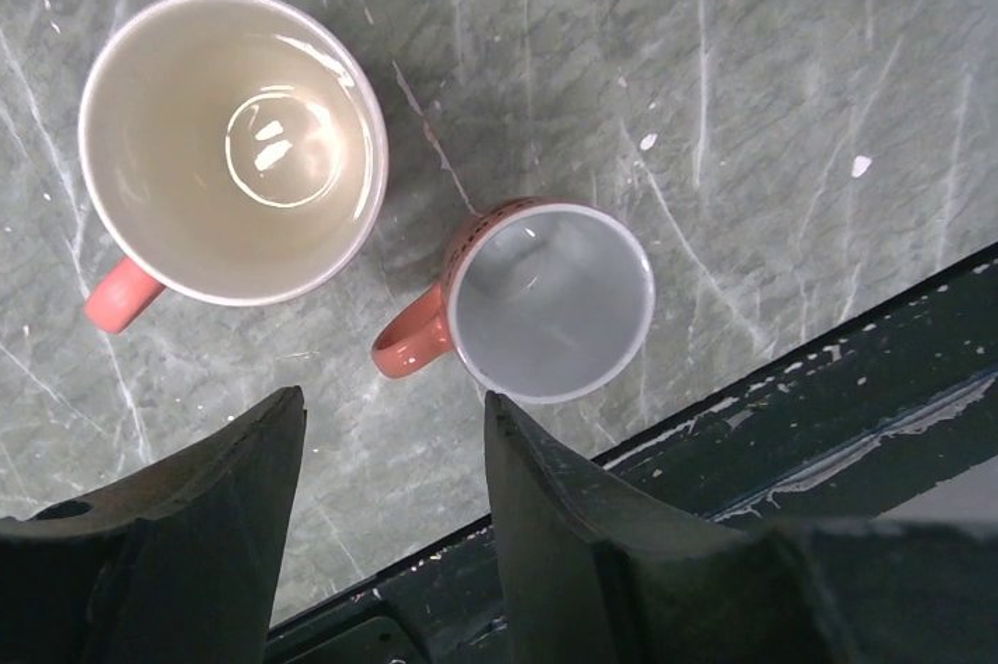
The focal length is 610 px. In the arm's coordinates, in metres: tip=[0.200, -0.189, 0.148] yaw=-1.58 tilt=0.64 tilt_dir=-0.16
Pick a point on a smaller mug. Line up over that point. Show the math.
Smaller mug: pixel (529, 265)
Spot straight below the gripper: (372, 296)
Offset right in the image ≈ 0.071 m
Offset up in the image ≈ 0.015 m
Image right, in the arm's axes = (cos(yaw), sin(yaw)) = (cos(-1.58), sin(-1.58)) = (-0.009, -1.000)
Image up, in the arm's axes = (-sin(yaw), cos(yaw)) = (1.000, -0.009)
Move = offset right × image right + offset up × image up = 0.071 × (-0.009, -1.000) + 0.015 × (1.000, -0.009) = (0.014, -0.071) m
New position = tip + move = (0.200, -0.189) + (0.014, -0.071) = (0.214, -0.260) m
Distance to move = √(0.014² + (-0.071)²) = 0.072 m
Lined up before moving (within 0.02 m)? 0.072 ≥ 0.02, so no
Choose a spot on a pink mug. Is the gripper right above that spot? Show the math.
Pink mug: pixel (231, 133)
Spot straight below the gripper: (372, 296)
Offset right in the image ≈ -0.058 m
Offset up in the image ≈ 0.070 m
Image right, in the arm's axes = (cos(yaw), sin(yaw)) = (cos(-1.58), sin(-1.58)) = (-0.009, -1.000)
Image up, in the arm's axes = (-sin(yaw), cos(yaw)) = (1.000, -0.009)
Move = offset right × image right + offset up × image up = -0.058 × (-0.009, -1.000) + 0.070 × (1.000, -0.009) = (0.071, 0.057) m
New position = tip + move = (0.200, -0.189) + (0.071, 0.057) = (0.271, -0.132) m
Distance to move = √(0.071² + 0.057²) = 0.091 m
Lined up (within 0.02 m)? 0.091 ≥ 0.02, so no
